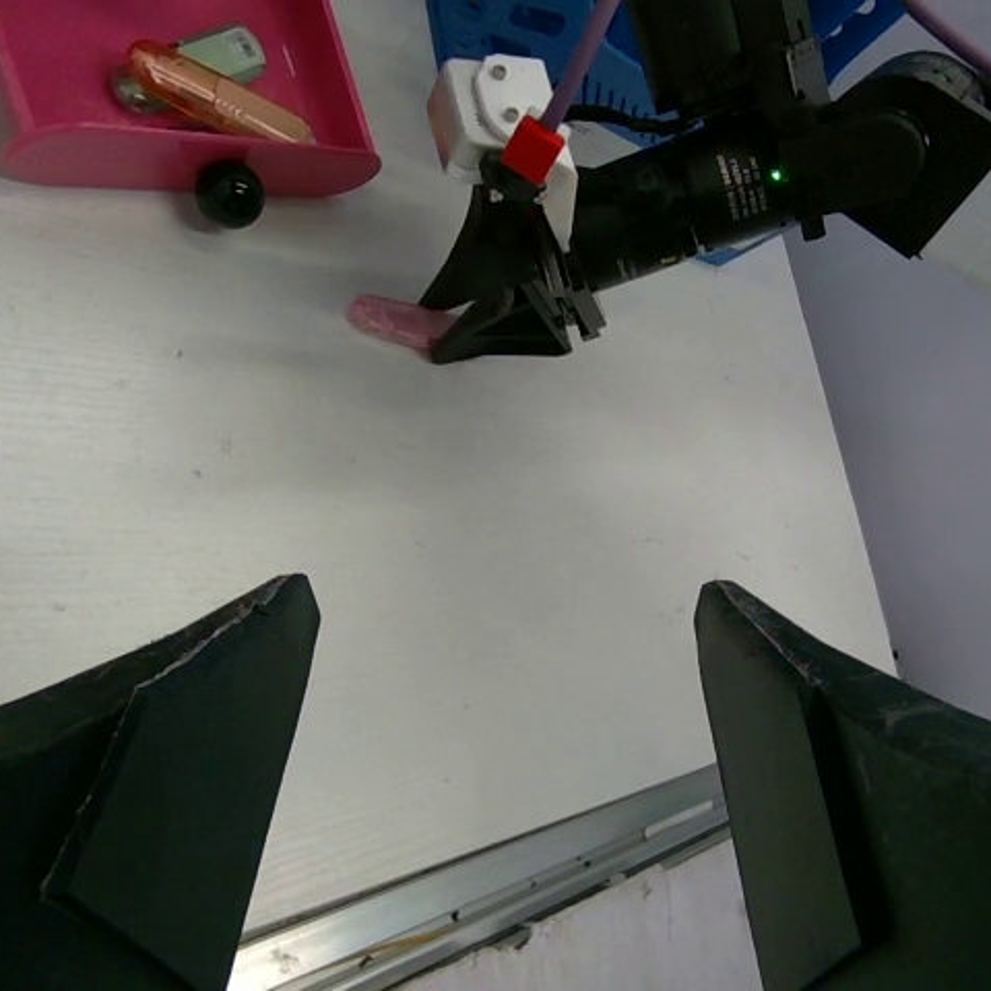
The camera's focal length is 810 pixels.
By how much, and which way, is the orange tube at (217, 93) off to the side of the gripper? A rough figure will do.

0.14 meters to the left.

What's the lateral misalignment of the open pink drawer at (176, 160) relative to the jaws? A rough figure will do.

0.15 meters to the left.

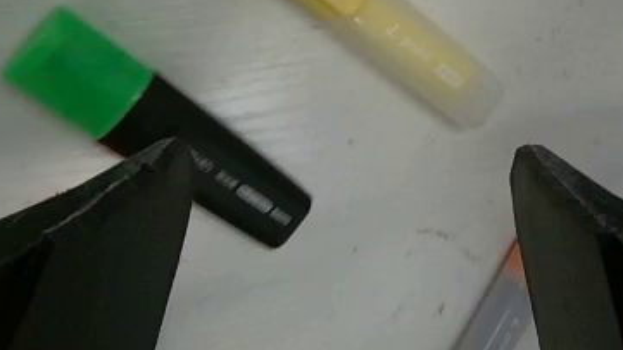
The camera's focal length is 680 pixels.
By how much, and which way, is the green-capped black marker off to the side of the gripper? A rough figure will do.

0.06 meters to the left.

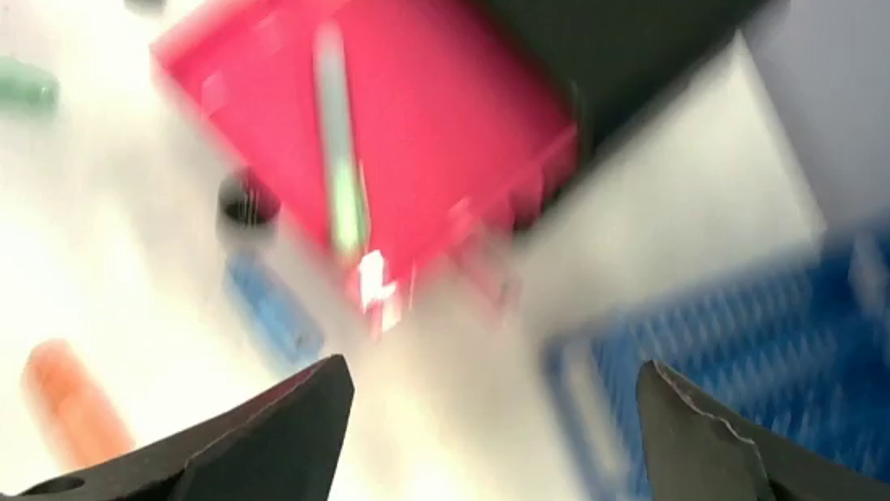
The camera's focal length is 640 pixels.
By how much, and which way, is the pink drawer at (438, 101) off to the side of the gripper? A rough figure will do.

0.04 meters to the left.

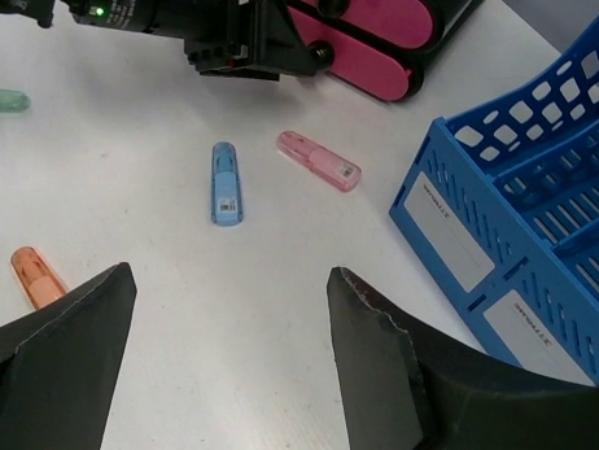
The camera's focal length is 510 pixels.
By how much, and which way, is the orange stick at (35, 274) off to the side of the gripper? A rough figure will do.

0.17 meters to the left.

